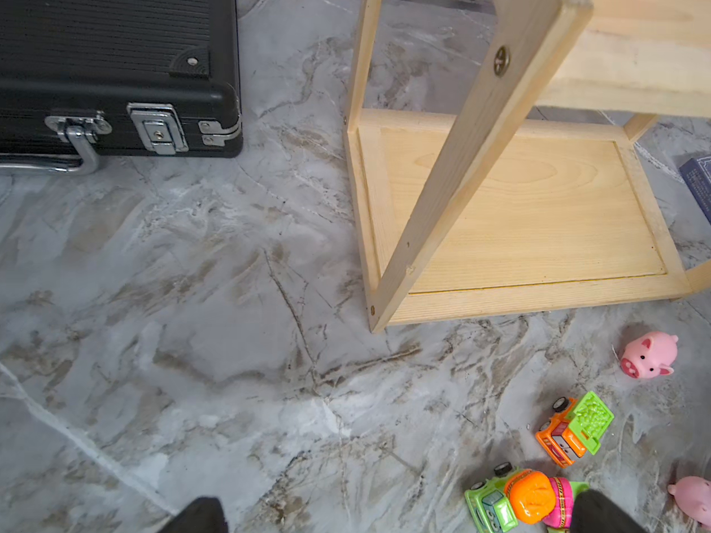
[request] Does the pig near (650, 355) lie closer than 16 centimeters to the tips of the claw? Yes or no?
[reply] No.
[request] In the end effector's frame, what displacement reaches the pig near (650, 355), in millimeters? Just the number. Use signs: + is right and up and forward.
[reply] (207, -92, 194)
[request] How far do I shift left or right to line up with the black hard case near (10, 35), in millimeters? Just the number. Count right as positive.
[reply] -235
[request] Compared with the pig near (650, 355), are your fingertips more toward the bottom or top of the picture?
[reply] Bottom.
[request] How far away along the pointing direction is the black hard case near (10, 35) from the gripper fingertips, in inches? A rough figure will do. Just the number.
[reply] 8
